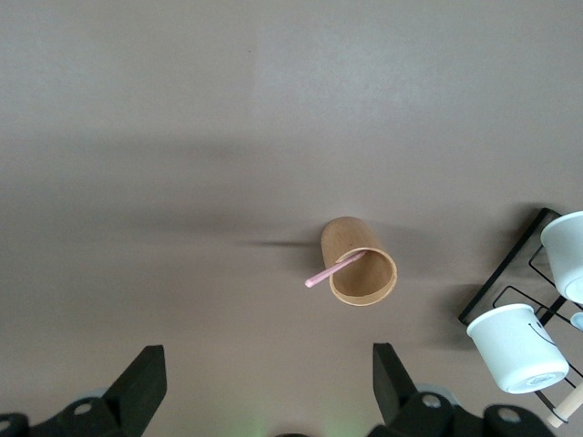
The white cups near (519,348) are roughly 3.3 in across.
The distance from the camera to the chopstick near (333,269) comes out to 16.2 in.
